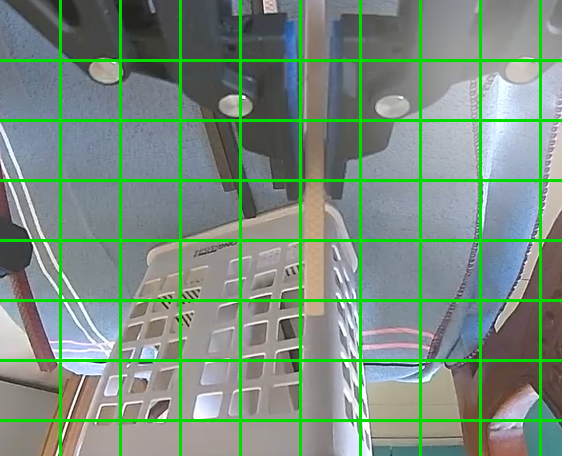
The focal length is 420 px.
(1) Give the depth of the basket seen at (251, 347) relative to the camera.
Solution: 167 millimeters
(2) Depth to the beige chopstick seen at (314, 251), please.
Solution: 121 millimeters
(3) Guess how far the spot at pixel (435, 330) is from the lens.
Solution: 264 millimeters
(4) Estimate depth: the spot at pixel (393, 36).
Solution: 67 millimeters
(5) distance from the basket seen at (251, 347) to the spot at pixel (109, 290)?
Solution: 160 millimeters
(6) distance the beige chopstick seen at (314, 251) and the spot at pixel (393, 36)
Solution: 69 millimeters
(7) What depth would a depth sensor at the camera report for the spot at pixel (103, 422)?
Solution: 163 millimeters
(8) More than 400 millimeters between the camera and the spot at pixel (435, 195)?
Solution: no
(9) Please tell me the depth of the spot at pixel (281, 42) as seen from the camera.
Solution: 68 millimeters
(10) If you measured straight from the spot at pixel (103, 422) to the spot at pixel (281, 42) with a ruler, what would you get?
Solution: 173 millimeters
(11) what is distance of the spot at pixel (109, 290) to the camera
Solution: 281 millimeters
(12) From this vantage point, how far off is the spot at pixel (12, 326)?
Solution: 1144 millimeters
